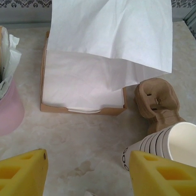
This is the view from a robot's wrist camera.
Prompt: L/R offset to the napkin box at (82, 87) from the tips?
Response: left: 1.6 cm

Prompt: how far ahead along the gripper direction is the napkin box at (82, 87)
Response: about 30.0 cm

